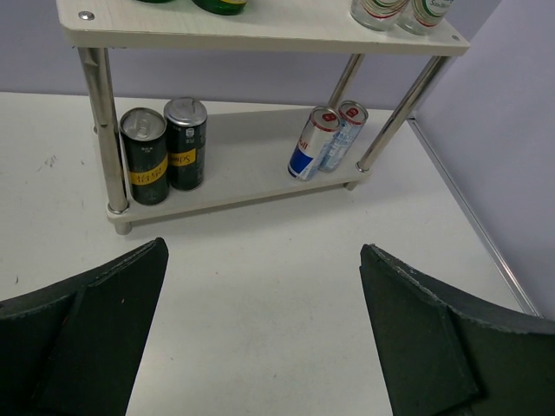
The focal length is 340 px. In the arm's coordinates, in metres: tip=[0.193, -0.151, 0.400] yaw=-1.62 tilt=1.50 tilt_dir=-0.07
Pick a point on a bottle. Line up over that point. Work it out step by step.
Bottle: pixel (422, 15)
Going straight down, the gripper lands at: (186, 383)
Error right in the image ≈ 0.190 m
Error up in the image ≈ 0.365 m
Image right, in the arm's axes = (cos(yaw), sin(yaw)) = (cos(-1.62), sin(-1.62)) = (-0.049, -0.999)
Image up, in the arm's axes = (-sin(yaw), cos(yaw)) = (0.999, -0.049)
Move = error right × image right + error up × image up = 0.190 × (-0.049, -0.999) + 0.365 × (0.999, -0.049) = (0.355, -0.208) m
Target = tip + move = (0.193, -0.151) + (0.355, -0.208) = (0.548, -0.359) m
Distance to move = √(0.355² + (-0.208)²) = 0.411 m
Lined up already (within 0.02 m)? 0.411 ≥ 0.02, so no
